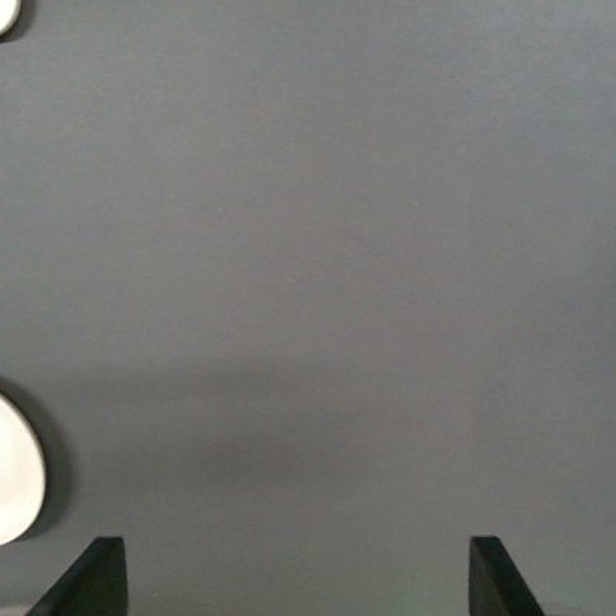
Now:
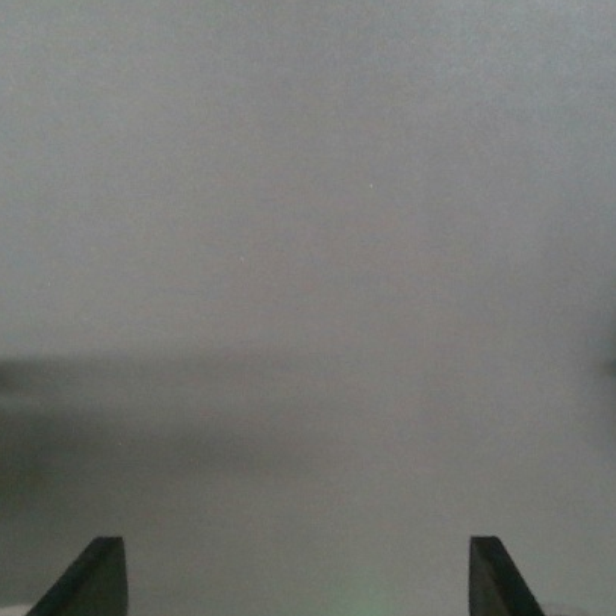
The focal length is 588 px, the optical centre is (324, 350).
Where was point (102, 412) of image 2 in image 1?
[158, 430]
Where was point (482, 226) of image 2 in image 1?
[527, 239]
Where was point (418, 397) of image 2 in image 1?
[467, 411]
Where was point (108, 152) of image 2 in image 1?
[161, 181]
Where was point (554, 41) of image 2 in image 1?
[596, 52]
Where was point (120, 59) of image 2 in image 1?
[170, 94]
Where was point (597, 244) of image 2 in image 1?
out of view
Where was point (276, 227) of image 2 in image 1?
[322, 247]
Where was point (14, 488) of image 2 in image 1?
[78, 503]
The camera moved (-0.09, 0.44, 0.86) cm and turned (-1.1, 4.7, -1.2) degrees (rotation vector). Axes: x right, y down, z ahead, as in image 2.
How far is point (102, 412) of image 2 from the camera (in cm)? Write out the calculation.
In image 1: (158, 430)
Lens distortion: small
Corrected for the turn = (158, 430) rotated by (1.1, -4.7, 1.2) degrees = (103, 416)
Shift in y = 416 - 412 = 4 px, too small to triangulate
Depth ≈ 56.0 cm
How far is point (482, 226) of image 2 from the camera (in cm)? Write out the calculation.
In image 1: (527, 239)
Lens distortion: small
Corrected for the turn = (527, 239) rotated by (1.1, -4.7, 1.2) degrees = (477, 234)
Shift in y = 234 - 226 = 8 px, too small to triangulate
Depth ≈ 48.7 cm
